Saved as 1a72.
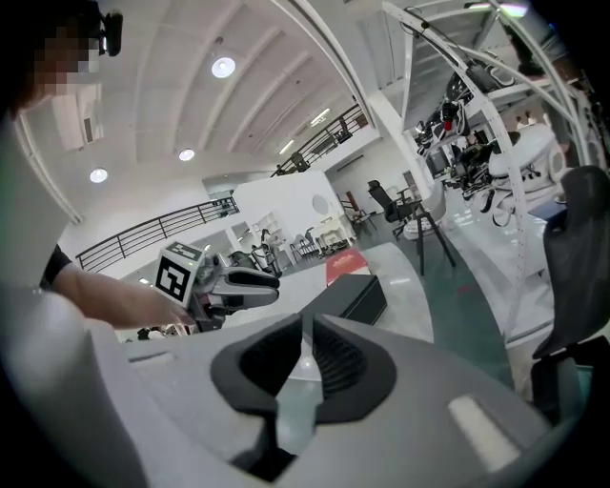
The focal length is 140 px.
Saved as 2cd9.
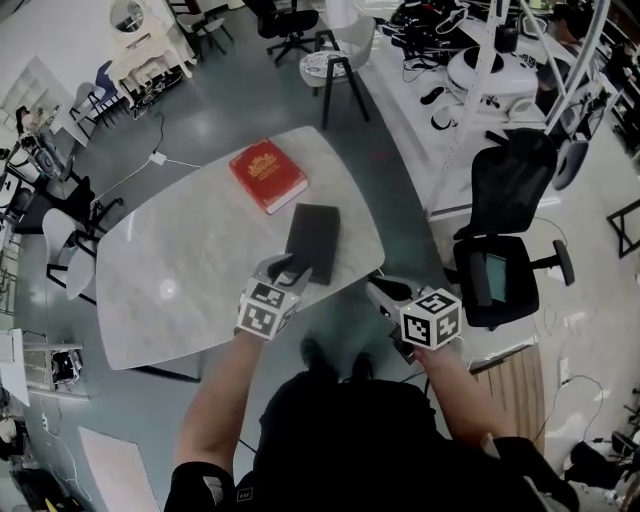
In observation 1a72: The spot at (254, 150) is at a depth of 7.36 meters.
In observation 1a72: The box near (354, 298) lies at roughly 0.29 meters from the camera.
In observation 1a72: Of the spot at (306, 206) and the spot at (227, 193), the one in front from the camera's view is the spot at (306, 206).
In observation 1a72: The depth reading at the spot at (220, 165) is 5.95 meters.
